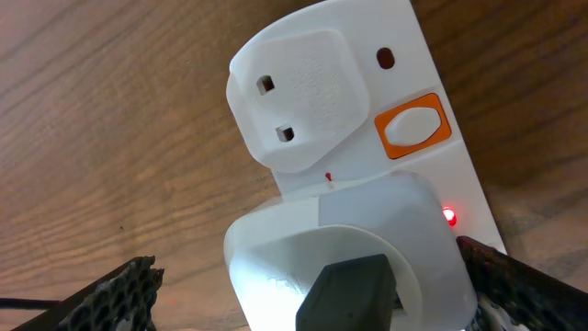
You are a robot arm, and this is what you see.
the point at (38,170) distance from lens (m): 0.21
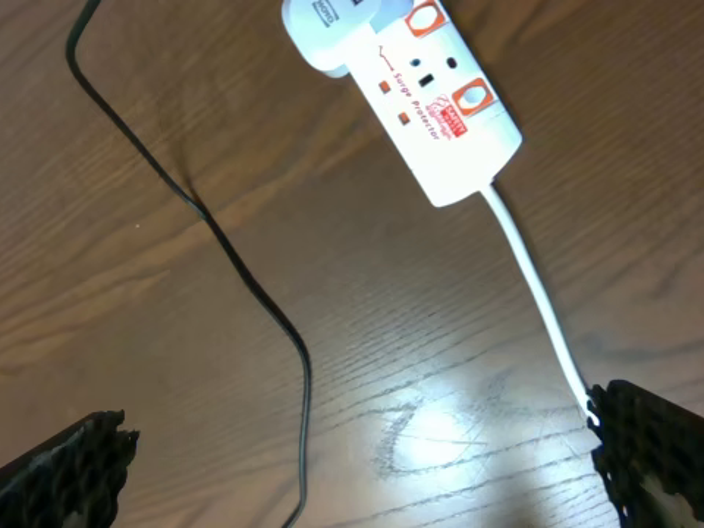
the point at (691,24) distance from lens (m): 0.27
